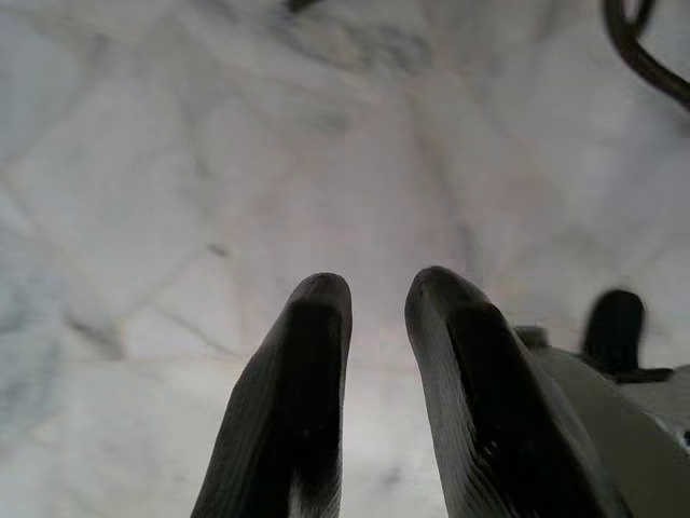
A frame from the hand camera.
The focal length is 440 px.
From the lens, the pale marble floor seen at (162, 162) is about 737mm away.
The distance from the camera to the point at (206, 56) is 750mm.
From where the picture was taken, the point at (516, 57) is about 717mm away.
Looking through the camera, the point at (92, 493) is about 744mm away.
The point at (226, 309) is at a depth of 676mm.
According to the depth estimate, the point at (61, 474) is 749mm from the camera.
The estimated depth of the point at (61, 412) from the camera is 737mm.
